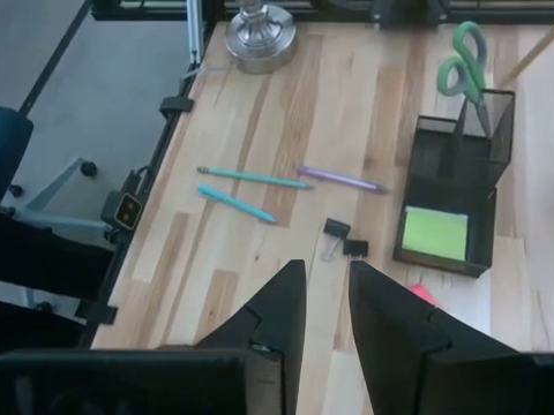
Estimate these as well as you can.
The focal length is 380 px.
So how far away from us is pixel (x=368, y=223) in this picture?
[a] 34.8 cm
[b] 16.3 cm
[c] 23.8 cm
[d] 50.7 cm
[d] 50.7 cm

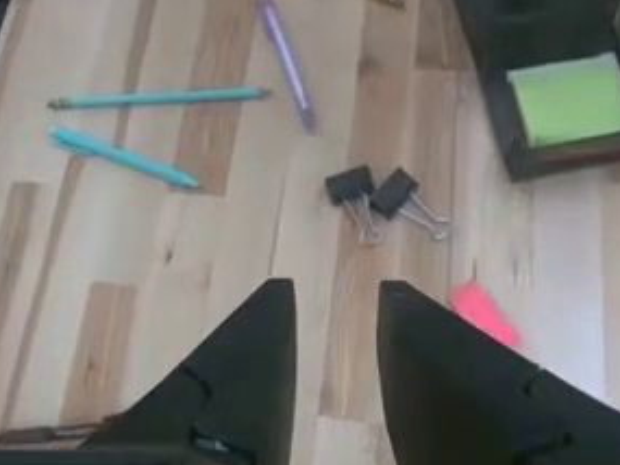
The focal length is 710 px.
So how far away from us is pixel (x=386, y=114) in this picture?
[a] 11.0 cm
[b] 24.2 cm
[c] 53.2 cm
[c] 53.2 cm

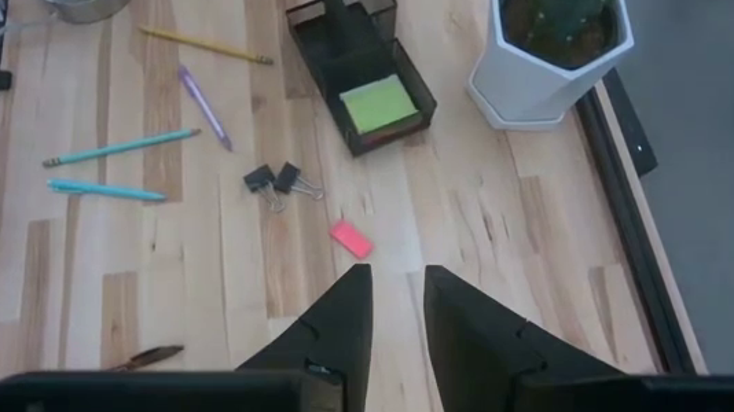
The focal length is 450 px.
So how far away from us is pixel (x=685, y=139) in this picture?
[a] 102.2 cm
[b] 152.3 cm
[b] 152.3 cm

